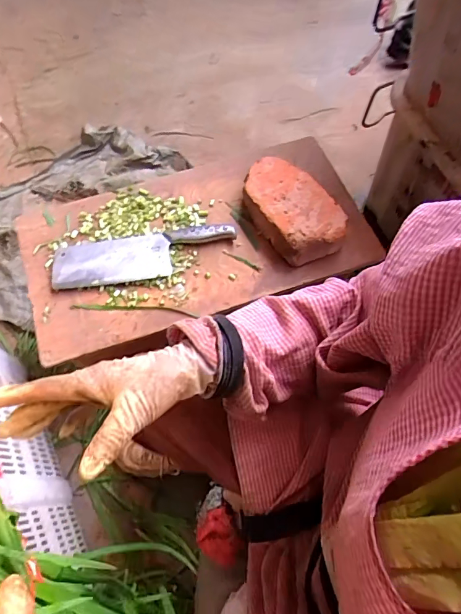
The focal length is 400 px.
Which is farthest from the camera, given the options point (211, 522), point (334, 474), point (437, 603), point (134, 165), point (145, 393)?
point (134, 165)

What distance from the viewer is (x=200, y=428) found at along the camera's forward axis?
1.484ft

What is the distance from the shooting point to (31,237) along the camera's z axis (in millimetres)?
719

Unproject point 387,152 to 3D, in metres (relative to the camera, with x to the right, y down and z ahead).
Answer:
(0.350, -0.346, 0.899)

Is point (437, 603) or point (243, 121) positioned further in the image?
point (243, 121)

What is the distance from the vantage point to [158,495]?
33.09 inches

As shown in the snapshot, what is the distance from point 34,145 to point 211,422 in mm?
1157

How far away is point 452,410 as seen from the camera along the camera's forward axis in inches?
8.76

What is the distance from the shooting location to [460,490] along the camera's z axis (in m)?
0.211

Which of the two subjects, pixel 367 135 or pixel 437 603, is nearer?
pixel 437 603

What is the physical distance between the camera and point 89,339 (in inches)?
24.77

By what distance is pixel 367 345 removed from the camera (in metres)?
0.318

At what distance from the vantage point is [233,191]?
2.446 feet

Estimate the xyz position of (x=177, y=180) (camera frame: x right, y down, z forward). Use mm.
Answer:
(-102, -244, 773)

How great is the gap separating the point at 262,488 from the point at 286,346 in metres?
0.181

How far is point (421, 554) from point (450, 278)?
0.498 feet

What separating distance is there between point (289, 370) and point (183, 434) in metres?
0.154

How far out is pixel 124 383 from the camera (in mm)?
310

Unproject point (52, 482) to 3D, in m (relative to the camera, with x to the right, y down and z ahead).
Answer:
(-0.313, 0.309, 0.707)

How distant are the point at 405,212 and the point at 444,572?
2.856 ft

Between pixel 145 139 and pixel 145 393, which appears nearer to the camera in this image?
pixel 145 393

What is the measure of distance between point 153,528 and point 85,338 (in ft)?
1.386

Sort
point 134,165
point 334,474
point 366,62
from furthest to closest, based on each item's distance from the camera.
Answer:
1. point 134,165
2. point 366,62
3. point 334,474
